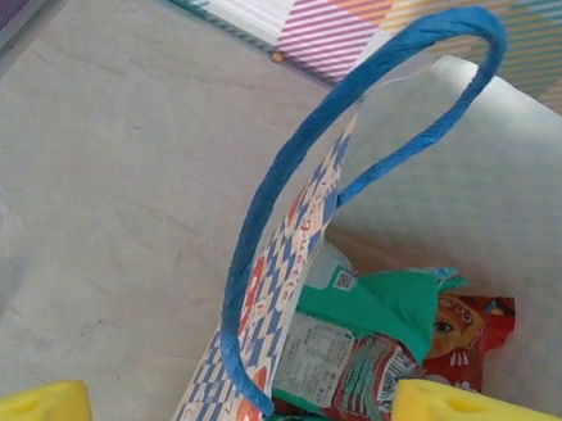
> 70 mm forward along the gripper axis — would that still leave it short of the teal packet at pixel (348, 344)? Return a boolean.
True
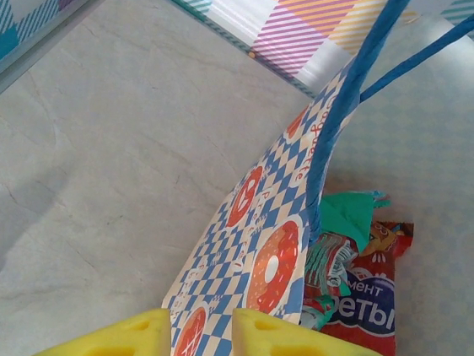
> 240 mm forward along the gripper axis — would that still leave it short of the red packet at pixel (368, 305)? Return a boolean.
False
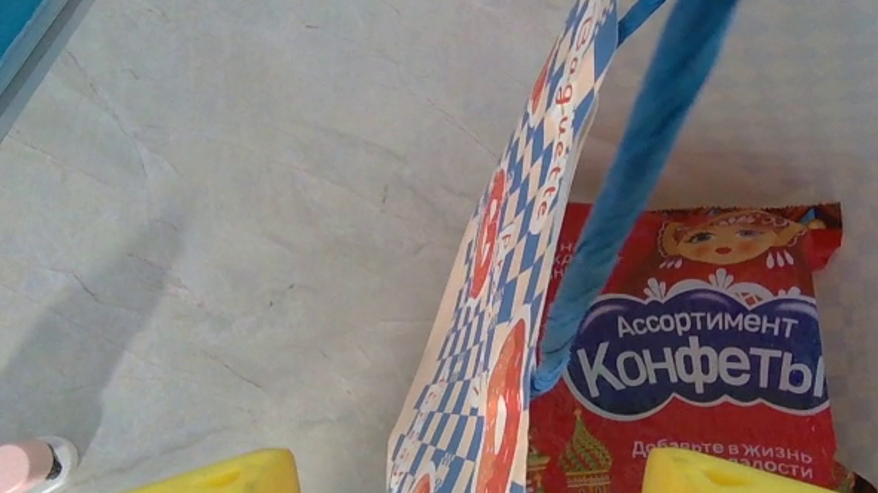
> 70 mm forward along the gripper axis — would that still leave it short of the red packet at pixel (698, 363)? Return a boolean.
True
